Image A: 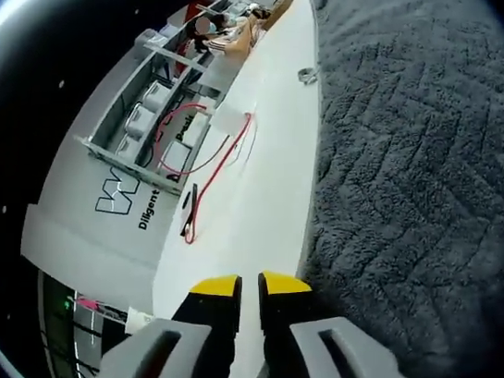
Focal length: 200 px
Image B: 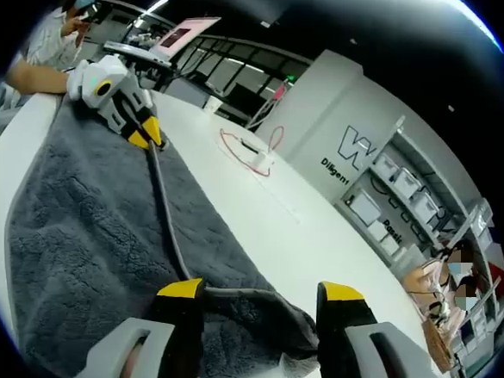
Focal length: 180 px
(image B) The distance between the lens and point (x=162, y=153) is 0.258 m.
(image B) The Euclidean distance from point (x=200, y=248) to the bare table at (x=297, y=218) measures 0.303 m.
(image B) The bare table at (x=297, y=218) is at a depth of 0.426 m.
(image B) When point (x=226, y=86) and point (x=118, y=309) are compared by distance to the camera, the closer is point (x=118, y=309).
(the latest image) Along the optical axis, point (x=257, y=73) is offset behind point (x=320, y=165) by 1.134 m.
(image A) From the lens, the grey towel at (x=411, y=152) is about 0.066 m away.
